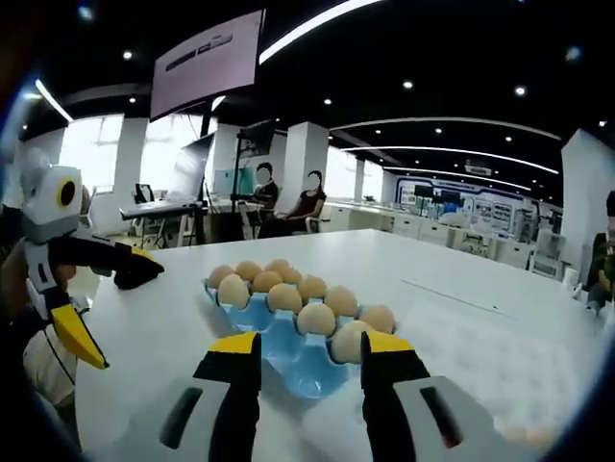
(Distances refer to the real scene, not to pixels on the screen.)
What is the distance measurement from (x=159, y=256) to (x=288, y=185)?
4460 mm

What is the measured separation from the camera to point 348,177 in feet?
19.58

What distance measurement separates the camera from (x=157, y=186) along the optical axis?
3.36m

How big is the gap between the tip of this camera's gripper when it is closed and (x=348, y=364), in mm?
58

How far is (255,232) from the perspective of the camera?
244.5 centimetres

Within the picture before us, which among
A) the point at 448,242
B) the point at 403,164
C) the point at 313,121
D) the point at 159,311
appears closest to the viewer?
the point at 159,311

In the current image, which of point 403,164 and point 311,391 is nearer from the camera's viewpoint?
point 311,391

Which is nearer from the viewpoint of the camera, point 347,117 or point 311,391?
point 311,391

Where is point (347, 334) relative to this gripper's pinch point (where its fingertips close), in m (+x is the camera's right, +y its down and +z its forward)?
(0.021, 0.030, 0.037)

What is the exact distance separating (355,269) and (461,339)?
326 millimetres

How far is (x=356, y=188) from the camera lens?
6096mm

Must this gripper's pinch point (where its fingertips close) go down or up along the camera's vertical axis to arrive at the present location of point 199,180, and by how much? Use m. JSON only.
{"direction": "up", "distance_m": 0.241}

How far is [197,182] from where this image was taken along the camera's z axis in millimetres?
562

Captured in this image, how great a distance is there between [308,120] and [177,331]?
503.0cm

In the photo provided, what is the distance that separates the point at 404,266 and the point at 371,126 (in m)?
4.87

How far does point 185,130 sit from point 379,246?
4.83 m

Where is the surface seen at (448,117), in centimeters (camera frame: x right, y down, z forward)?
(259.4, -228.3, 265.9)

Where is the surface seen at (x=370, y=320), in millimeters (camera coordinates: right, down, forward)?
(63, 87, 197)

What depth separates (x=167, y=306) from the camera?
0.751 feet

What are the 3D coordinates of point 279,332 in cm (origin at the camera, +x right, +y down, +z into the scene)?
(-3.2, 9.3, 18.6)

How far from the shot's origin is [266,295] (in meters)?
0.23

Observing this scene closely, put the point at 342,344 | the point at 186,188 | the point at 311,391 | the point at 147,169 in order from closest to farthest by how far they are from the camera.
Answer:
the point at 311,391, the point at 342,344, the point at 186,188, the point at 147,169

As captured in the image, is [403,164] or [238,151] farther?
[403,164]

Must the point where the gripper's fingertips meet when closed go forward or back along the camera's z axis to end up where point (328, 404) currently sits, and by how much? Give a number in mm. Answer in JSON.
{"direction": "back", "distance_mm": 25}

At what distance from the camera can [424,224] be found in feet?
7.82

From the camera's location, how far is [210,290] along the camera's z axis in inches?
9.35

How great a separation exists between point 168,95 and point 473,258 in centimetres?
149.3
